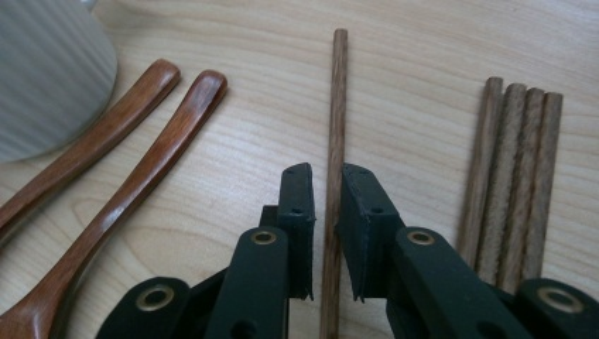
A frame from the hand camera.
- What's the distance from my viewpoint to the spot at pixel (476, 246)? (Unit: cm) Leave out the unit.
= 10.9
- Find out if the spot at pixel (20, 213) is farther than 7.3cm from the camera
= yes
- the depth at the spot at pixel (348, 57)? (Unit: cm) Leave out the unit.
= 15.5
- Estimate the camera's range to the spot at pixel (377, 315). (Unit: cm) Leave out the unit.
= 10.7
